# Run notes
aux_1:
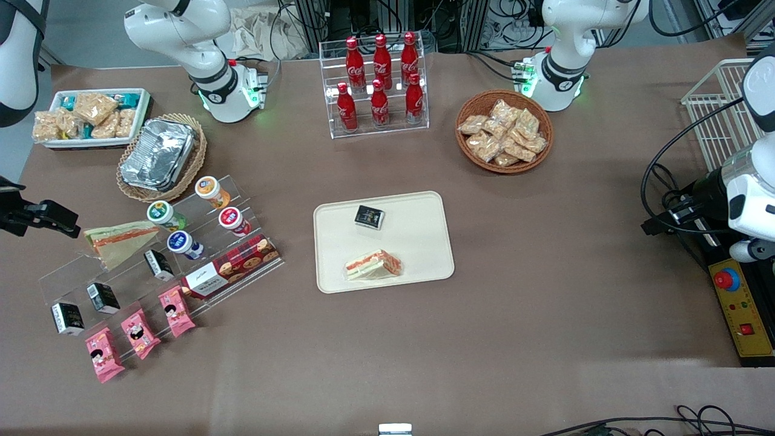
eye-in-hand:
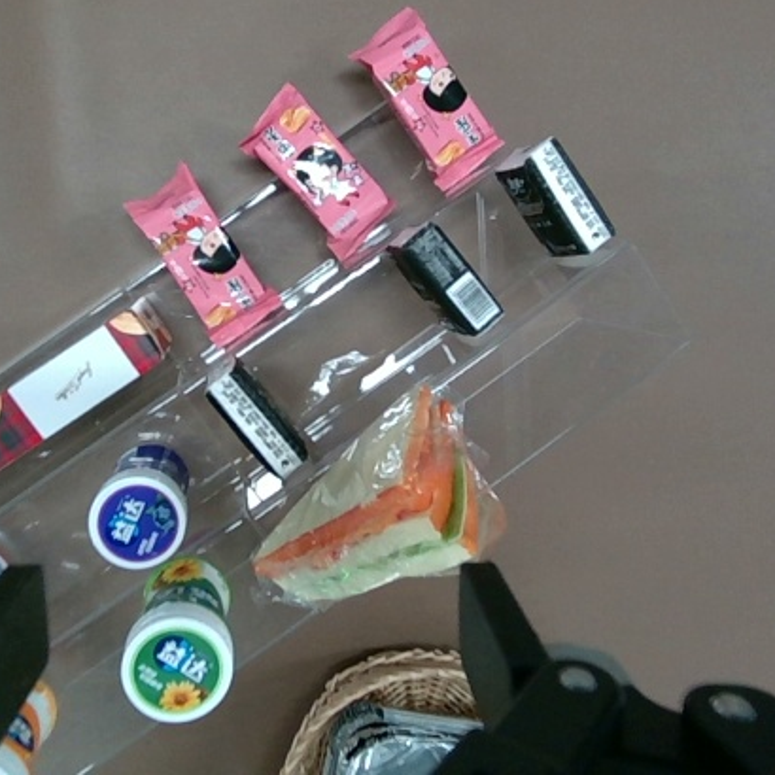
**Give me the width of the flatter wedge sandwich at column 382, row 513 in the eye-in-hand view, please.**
12.6 centimetres

